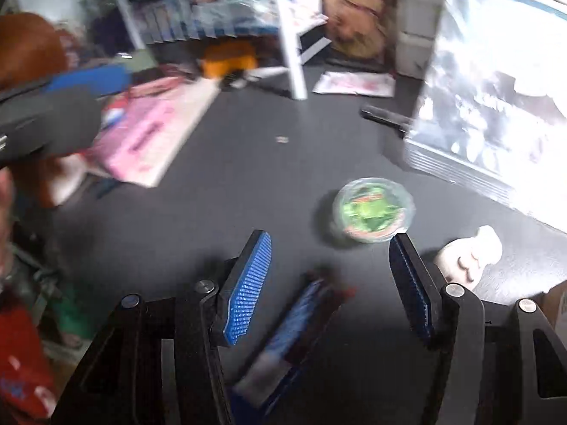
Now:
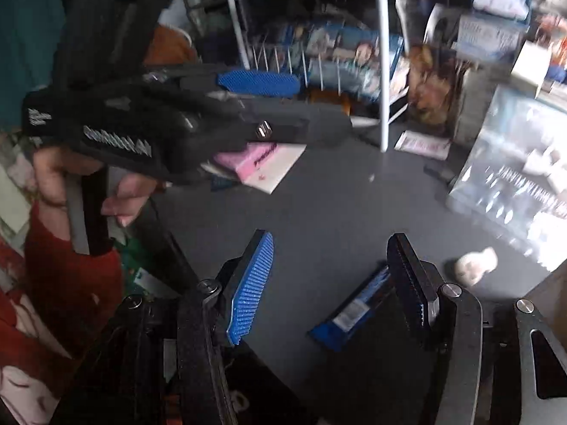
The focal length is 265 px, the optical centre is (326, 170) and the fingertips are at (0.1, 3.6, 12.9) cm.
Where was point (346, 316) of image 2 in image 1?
[255, 383]
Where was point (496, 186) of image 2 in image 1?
[474, 123]
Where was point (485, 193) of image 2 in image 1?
[460, 135]
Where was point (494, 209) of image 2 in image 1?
[479, 157]
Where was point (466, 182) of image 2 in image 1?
[428, 121]
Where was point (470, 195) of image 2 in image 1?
[437, 141]
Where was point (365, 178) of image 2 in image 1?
[274, 141]
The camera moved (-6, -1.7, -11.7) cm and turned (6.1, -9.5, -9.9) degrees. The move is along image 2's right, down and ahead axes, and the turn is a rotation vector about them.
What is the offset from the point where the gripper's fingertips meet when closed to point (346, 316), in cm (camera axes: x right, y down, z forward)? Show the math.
Match in image 1: (255, 383)
Lens distortion: too large to triangulate
Depth ≈ 22.1 cm
Right of the camera ≈ 1.8 cm
Down from the camera ≈ 13.7 cm
Offset = (right, down, depth) - fingertips = (1.8, 13.7, 22.1) - (0.1, 3.6, 12.9) = (1.7, 10.1, 9.2) cm
Between the fingers? no
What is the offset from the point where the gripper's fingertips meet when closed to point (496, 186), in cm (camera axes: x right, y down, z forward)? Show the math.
Match in image 1: (474, 123)
Lens distortion: too large to triangulate
Depth ≈ 28.1 cm
Right of the camera ≈ 21.1 cm
Down from the camera ≈ 2.0 cm
Offset = (right, down, depth) - fingertips = (21.1, 2.0, 28.1) - (0.1, 3.6, 12.9) = (21.0, -1.6, 15.2) cm
Between the fingers? no
